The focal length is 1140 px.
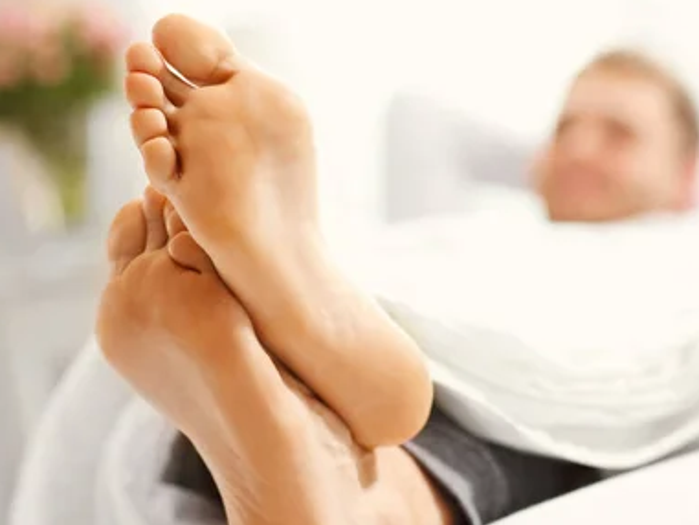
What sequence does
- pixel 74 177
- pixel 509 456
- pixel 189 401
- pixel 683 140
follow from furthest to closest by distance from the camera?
pixel 74 177
pixel 683 140
pixel 509 456
pixel 189 401

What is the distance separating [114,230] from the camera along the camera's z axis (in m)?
0.63

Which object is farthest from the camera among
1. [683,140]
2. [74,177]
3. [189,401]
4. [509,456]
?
[74,177]

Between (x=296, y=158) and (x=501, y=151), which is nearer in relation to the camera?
(x=296, y=158)

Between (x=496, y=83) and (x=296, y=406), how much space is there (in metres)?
1.53

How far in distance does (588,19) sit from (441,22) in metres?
0.26

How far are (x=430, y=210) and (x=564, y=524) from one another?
2.97ft

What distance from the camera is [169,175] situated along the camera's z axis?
0.55m

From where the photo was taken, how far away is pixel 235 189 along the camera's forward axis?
0.55 metres

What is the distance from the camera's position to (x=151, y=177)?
1.81ft

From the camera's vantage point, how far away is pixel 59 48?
1621 mm

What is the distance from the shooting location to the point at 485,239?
917 millimetres

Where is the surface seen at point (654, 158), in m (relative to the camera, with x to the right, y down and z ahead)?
(0.33, -0.11, 1.22)

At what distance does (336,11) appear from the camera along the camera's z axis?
193 cm

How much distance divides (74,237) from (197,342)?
1260mm

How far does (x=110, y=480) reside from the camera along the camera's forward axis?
65cm

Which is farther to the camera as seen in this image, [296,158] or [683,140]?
[683,140]

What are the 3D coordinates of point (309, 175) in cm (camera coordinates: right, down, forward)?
(-2, -5, 59)

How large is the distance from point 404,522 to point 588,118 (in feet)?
2.43

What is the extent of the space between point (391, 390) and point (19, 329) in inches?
48.4

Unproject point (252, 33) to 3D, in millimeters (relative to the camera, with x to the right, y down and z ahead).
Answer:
(-139, -328, 1642)

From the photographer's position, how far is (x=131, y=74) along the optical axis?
58 cm

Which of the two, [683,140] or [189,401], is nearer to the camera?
[189,401]
